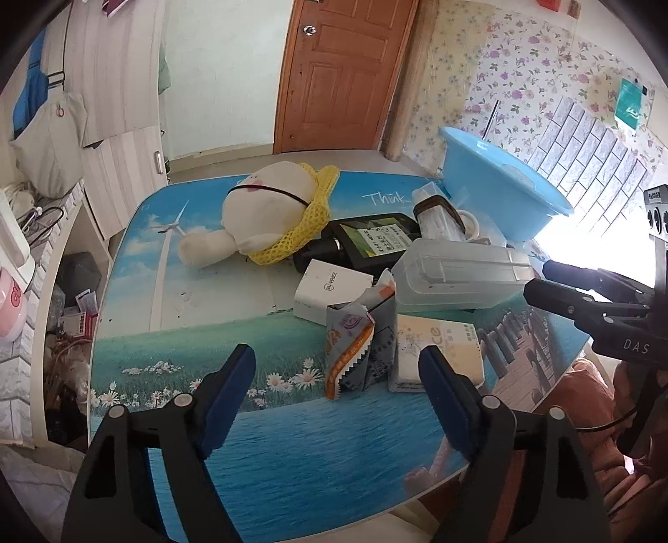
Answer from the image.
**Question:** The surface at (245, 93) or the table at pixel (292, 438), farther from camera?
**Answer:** The surface at (245, 93)

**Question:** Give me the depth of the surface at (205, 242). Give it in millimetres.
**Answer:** ~158 mm

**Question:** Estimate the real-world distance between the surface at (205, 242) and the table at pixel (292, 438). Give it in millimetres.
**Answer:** ~135 mm

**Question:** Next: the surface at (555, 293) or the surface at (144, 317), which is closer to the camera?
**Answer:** The surface at (555, 293)

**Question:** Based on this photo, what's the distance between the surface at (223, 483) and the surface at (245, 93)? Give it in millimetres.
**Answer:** ~1639 mm

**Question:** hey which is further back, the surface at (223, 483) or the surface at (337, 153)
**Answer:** The surface at (337, 153)

